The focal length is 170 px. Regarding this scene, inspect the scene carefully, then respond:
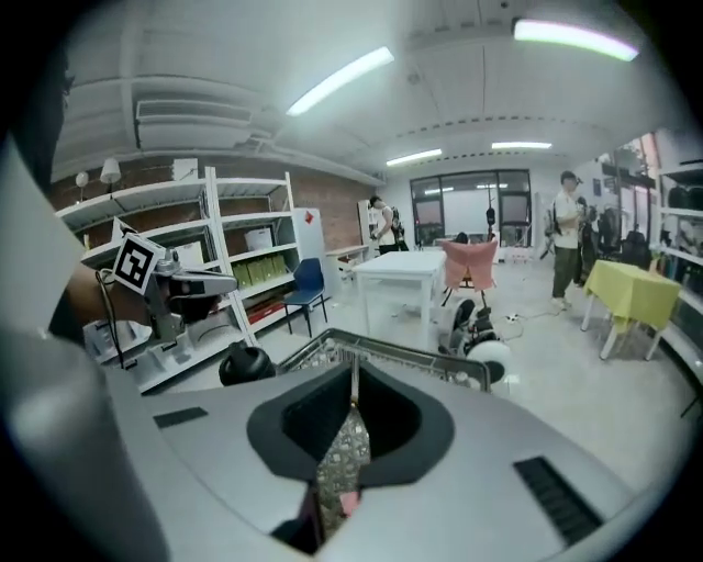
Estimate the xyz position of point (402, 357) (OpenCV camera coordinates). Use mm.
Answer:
(155, 247, 504)

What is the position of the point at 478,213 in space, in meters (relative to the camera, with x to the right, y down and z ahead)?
(3.509, -1.959, 3.875)

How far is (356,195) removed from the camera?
4.277m

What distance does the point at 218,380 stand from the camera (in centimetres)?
115.3

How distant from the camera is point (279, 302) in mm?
2177

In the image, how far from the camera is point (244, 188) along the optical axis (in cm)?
169.0

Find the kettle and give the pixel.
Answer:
(245, 364)

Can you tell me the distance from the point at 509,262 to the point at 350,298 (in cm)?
420.4

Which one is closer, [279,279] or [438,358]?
[438,358]

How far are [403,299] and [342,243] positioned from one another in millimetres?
3073

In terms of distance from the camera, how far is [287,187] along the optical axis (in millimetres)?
1921

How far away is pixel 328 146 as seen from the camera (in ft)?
9.057

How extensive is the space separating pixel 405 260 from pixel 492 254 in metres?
1.126

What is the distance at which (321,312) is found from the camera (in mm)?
2428

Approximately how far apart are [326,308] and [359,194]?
3510 mm

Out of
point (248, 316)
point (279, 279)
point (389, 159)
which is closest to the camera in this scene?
point (248, 316)

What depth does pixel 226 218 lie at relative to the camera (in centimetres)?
141.1

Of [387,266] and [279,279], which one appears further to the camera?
[279,279]
